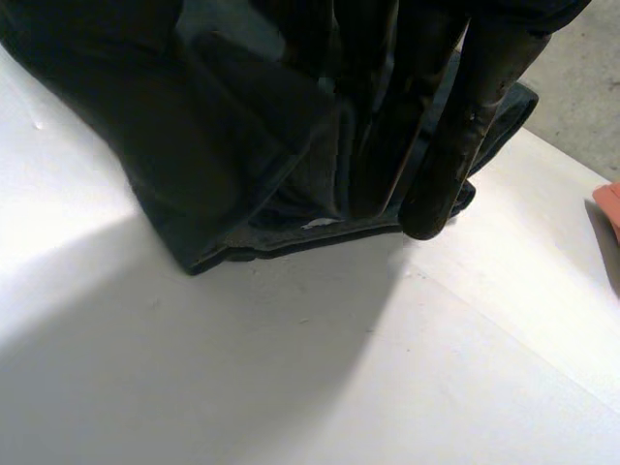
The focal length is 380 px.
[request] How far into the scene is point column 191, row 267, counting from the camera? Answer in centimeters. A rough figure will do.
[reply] 13
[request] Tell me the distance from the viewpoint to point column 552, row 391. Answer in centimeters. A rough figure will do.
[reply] 15
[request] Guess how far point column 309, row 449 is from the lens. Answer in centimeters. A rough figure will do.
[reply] 10
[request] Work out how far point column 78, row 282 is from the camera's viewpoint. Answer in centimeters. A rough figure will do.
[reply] 11
